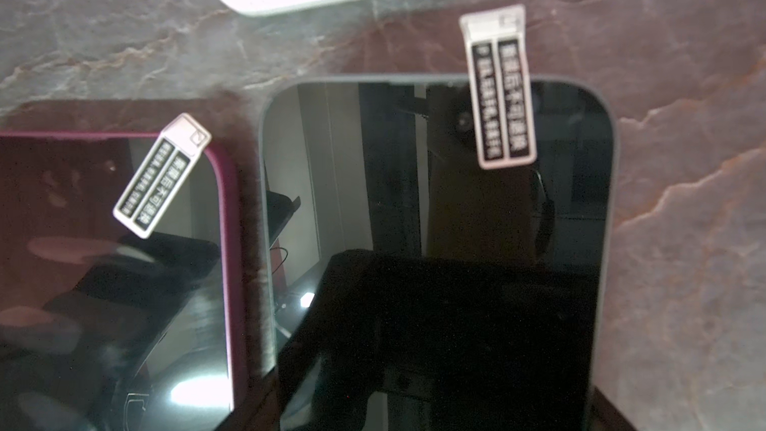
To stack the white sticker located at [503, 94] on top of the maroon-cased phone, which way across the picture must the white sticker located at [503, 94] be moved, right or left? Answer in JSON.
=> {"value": "left"}
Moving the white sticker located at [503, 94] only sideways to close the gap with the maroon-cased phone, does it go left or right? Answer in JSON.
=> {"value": "left"}
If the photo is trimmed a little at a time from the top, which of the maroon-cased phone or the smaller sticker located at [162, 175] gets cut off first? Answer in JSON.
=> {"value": "the smaller sticker"}
